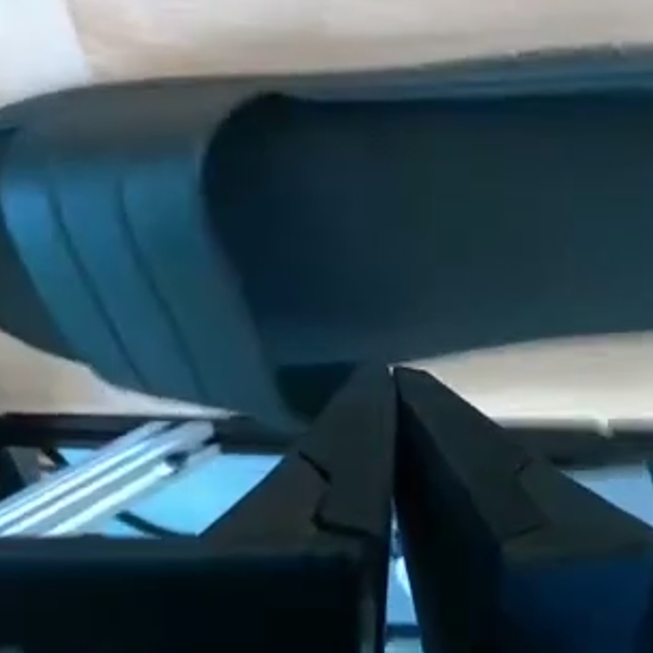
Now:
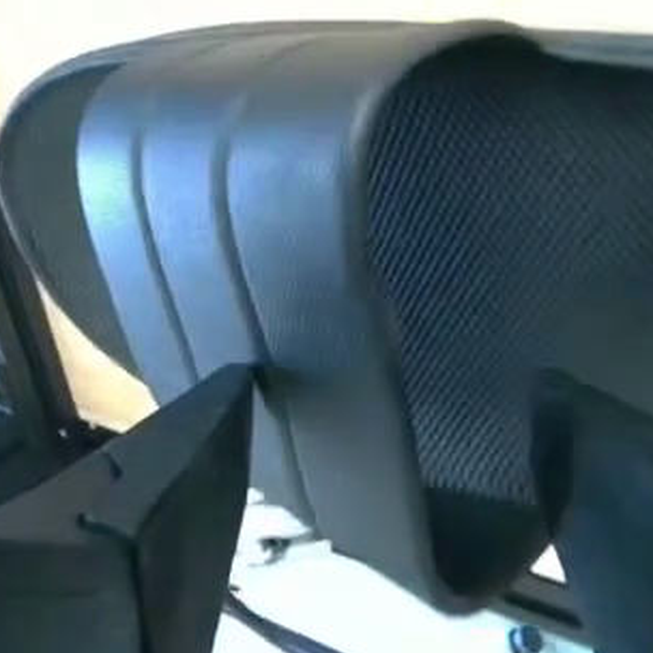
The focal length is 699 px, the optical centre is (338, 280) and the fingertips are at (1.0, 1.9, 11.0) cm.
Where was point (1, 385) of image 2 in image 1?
out of view
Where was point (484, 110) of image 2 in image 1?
[272, 138]
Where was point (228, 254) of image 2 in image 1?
[135, 255]
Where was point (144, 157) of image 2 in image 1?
[60, 195]
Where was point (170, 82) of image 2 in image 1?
[65, 146]
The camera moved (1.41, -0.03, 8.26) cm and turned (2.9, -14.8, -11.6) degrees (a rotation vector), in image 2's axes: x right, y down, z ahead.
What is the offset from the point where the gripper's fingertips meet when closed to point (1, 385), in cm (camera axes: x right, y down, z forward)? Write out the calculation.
Match in image 1: out of view, so can't triangulate
Depth ~ 25.3 cm
Right of the camera = (x - centre x) * depth / focal length = (1 - 338) * 25.3 / 699 = -12.2 cm
Down from the camera = (y - centre y) * depth / focal length = (385 - 280) * 25.3 / 699 = 3.8 cm
From the fingertips = (right, down, depth) - fingertips = (-12.2, 3.8, 25.3) - (1.0, 1.9, 11.0) = (-13.2, 1.9, 14.3) cm
Is that point where the fingertips would close? no
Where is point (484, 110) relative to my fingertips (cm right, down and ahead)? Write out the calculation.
Match in image 1: (272, 138)
Lens distortion: small
Corrected for the turn = (272, 138) rotated by (-2.9, 14.8, 11.6) degrees = (479, 181)
Disparity in y = 181 - 110 = 71 px
Pixels from centre = 181 - 280 = -99 px
Depth = (focal length * move down - pixels from centre * move ahead) / disparity = (699 * (-0.03) - (-99) * 8.26) / 71 = (-20.97 - (-817.74)) / 71 = 796.77 / 71 = 11.2 cm
Right of the camera = (x - centre x) * depth / focal length = (484 - 338) * 11.2 / 699 = 2.3 cm
Down from the camera = (y - centre y) * depth / focal length = (110 - 280) * 11.2 / 699 = -2.7 cm
From the fingertips = (right, down, depth) - fingertips = (2.3, -2.7, 11.2) - (1.0, 1.9, 11.0) = (1.3, -4.6, 0.2) cm
Is that point where the fingertips would close? no
